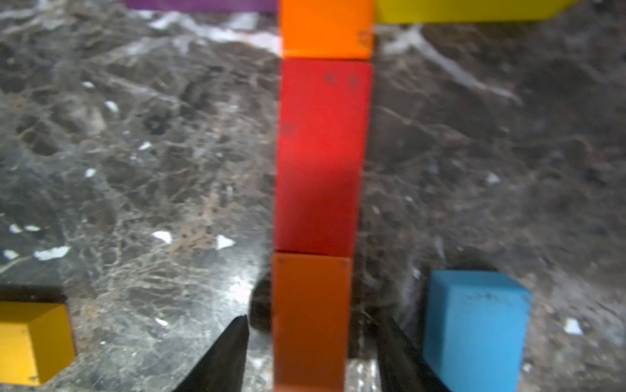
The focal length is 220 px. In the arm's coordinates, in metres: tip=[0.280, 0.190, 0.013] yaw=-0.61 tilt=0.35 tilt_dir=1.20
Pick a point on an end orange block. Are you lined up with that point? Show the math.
End orange block: pixel (310, 319)
Where the gripper would land: (311, 326)
Gap right in the image: about 0.001 m
Gap up in the image: about 0.011 m
Image right, in the arm's axes = (cos(yaw), sin(yaw)) = (cos(-0.61), sin(-0.61)) = (0.820, -0.573)
Image up, in the arm's axes = (-sin(yaw), cos(yaw)) = (0.573, 0.820)
Move = gap right * image right + gap up * image up = 0.001 * (0.820, -0.573) + 0.011 * (0.573, 0.820) = (0.007, 0.008) m
Target = tip + move = (0.280, 0.190) + (0.007, 0.008) = (0.287, 0.198) m
Length of the move = sqrt(0.007^2 + 0.008^2) = 0.011 m
Lined up (within 0.02 m)? 0.011 < 0.02, so yes
